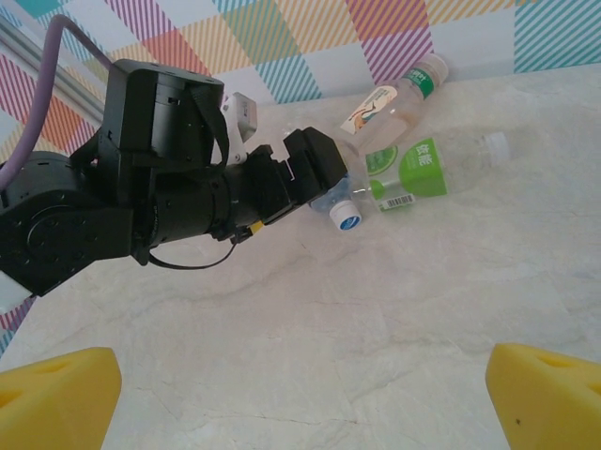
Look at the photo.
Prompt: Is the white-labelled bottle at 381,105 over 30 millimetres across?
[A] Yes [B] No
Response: [A]

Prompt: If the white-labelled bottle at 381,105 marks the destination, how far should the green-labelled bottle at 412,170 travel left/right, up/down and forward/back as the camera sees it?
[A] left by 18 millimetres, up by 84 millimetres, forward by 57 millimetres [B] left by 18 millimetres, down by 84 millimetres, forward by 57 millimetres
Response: [A]

